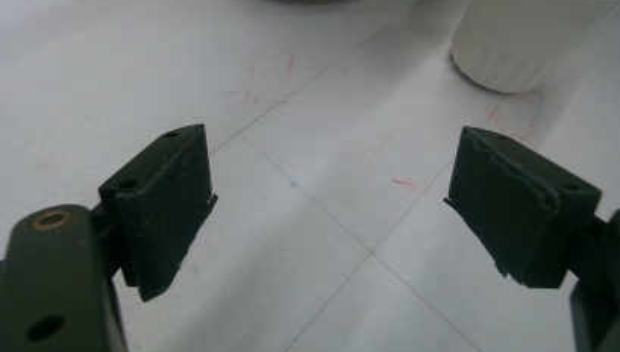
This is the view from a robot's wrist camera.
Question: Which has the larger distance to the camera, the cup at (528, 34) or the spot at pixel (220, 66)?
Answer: The spot at pixel (220, 66) is further away.

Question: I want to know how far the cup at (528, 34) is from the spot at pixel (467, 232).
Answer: They're about 4.1 inches apart.

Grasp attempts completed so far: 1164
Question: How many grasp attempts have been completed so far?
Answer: 1164 grasp attempts

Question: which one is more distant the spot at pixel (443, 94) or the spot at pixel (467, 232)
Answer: The spot at pixel (443, 94).

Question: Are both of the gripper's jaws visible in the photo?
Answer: Yes, one jaw is on the left and the other is on the right.

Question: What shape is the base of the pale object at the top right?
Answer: Round

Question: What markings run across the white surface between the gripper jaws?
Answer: Thin dark crossing lines

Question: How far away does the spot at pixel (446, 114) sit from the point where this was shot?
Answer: Close to 7.6 inches.

